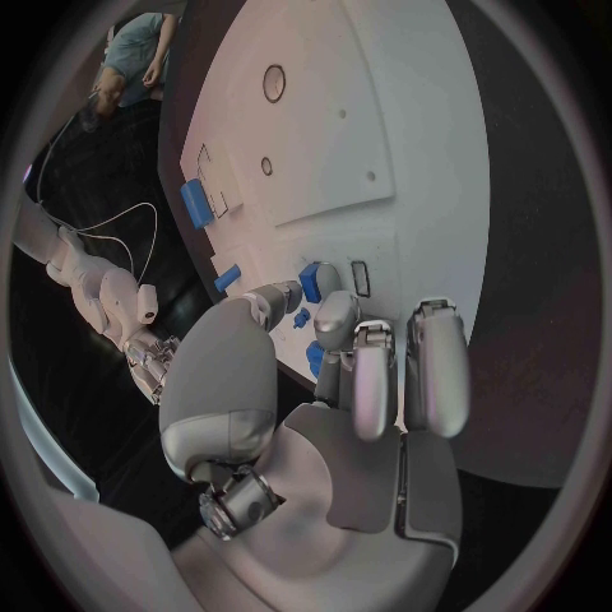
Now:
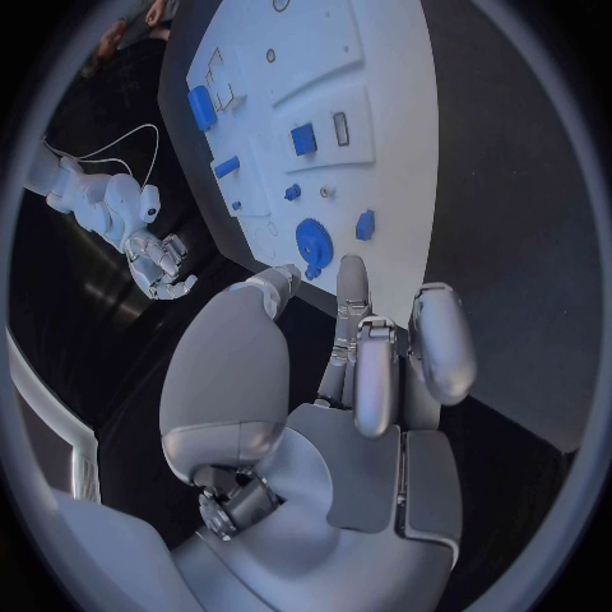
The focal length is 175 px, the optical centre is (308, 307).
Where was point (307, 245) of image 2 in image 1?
[320, 371]
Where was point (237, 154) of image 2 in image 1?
[238, 263]
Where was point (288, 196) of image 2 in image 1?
[298, 325]
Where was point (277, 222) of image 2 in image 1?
[285, 332]
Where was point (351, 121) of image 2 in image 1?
[373, 273]
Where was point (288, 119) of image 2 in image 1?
[295, 246]
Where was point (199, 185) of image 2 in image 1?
[201, 267]
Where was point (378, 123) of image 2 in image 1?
[407, 274]
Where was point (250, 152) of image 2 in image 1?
[252, 264]
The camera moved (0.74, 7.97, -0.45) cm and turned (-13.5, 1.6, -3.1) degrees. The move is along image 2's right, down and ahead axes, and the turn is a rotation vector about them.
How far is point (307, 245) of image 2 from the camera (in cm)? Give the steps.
In image 1: (320, 371)
Lens distortion: too large to triangulate
Depth by eye: about 22.9 cm
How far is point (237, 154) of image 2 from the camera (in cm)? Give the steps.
In image 1: (238, 263)
Lens distortion: too large to triangulate
Depth by eye: about 22.0 cm
